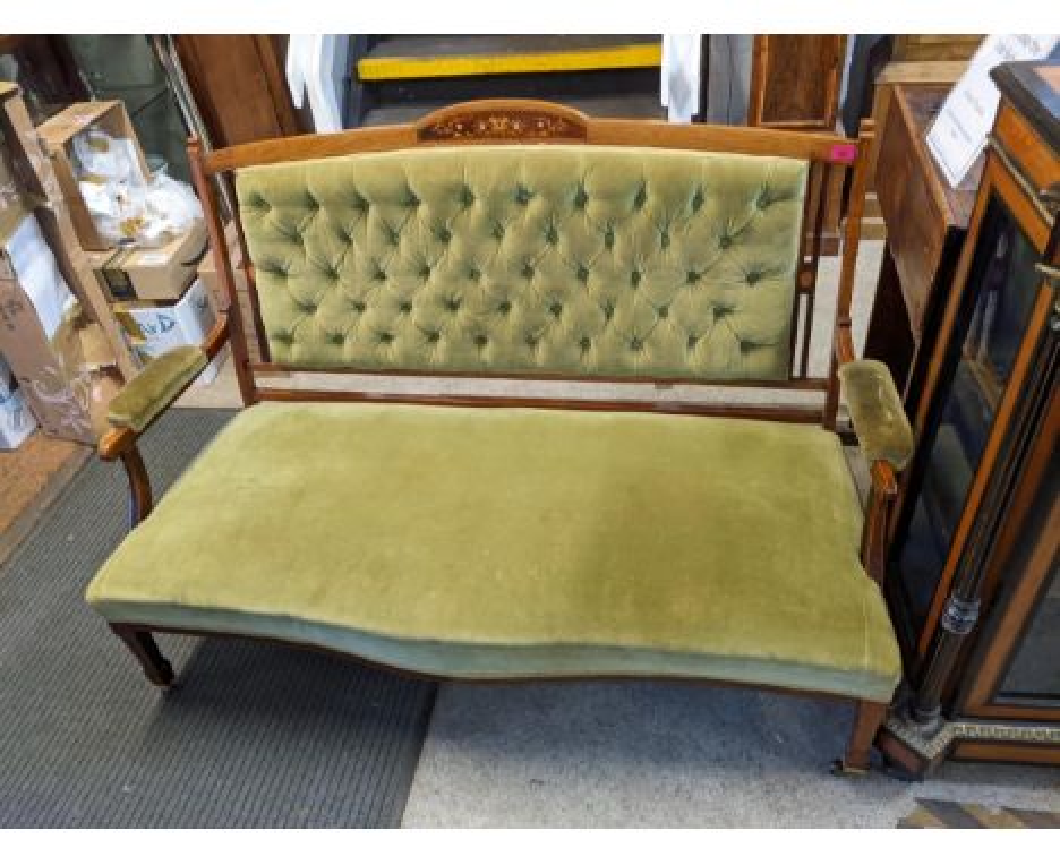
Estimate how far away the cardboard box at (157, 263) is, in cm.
226.6
